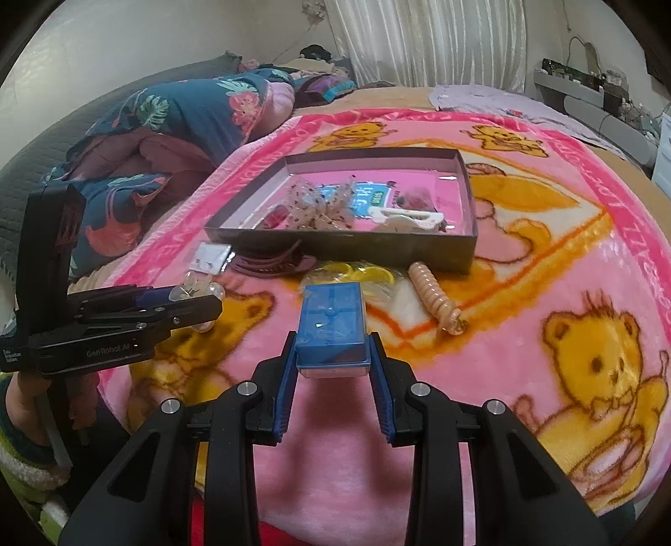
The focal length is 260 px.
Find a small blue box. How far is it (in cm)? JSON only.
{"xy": [331, 340], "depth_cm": 10.1}
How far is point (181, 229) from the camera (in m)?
0.402
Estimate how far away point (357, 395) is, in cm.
15.1
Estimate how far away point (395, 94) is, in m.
1.051
